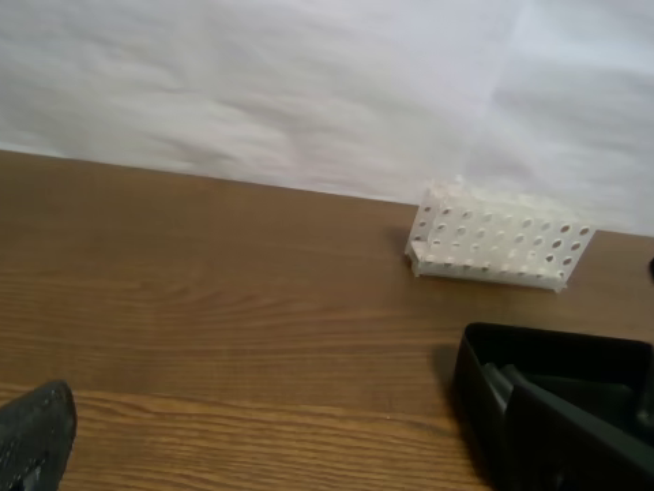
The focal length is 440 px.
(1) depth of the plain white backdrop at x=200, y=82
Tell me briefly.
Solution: Around 0.549 m.
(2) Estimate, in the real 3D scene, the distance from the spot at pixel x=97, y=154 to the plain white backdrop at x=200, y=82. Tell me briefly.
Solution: Estimated: 0.180 m.
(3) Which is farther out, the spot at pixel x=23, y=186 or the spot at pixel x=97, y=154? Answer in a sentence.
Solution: The farther one is the spot at pixel x=97, y=154.
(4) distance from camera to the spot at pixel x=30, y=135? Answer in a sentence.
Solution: The spot at pixel x=30, y=135 sits about 0.560 m away.
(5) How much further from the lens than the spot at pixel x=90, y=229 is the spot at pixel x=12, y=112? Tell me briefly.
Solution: 0.101 m behind.
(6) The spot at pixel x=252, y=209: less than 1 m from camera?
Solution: Yes
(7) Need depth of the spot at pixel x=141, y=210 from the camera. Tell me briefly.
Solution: About 0.494 m.
